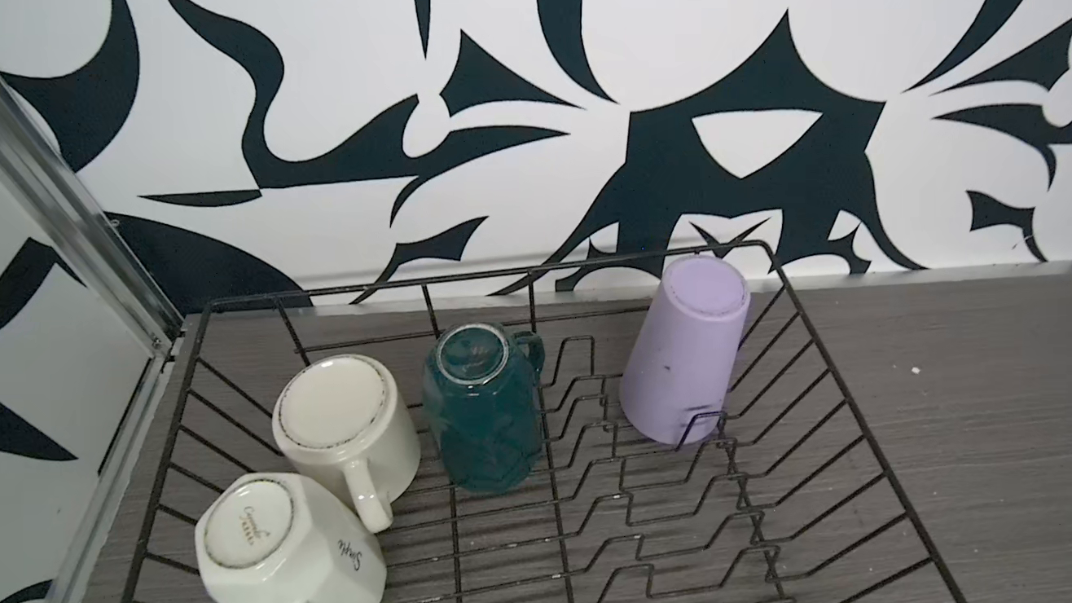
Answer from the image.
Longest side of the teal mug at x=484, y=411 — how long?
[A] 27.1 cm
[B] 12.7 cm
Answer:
B
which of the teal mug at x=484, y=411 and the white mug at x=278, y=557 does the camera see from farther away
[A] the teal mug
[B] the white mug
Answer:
A
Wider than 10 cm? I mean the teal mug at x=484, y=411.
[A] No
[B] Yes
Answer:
A
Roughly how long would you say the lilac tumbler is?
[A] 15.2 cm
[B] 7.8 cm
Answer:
A
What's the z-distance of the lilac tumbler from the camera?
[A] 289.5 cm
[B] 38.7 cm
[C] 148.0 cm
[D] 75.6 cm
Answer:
B
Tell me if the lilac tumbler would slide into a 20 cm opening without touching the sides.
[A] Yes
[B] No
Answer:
A
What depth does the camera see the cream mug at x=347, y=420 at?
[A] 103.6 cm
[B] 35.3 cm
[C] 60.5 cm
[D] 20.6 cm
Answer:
B
